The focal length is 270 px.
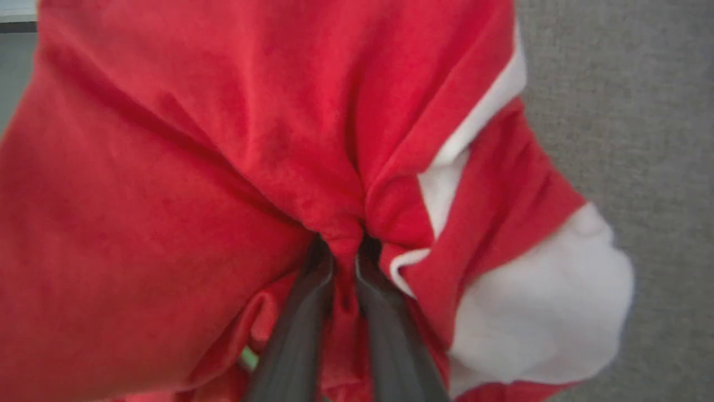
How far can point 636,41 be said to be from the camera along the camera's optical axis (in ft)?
0.308

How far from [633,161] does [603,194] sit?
15 millimetres

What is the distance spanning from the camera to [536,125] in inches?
3.76

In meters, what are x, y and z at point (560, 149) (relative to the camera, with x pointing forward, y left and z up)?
(0.093, -0.070, 0.015)

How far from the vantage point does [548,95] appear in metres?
0.096

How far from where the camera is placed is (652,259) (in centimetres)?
8.2

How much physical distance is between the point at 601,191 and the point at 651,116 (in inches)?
1.28

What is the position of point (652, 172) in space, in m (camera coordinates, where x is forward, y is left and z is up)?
(0.086, -0.098, 0.007)

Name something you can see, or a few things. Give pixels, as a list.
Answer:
- garment (168, 168)

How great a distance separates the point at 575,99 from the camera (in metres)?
0.094

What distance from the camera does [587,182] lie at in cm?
8.9

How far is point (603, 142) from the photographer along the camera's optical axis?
9.0 cm

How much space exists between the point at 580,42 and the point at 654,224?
0.225ft

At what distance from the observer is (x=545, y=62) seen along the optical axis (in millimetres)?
99
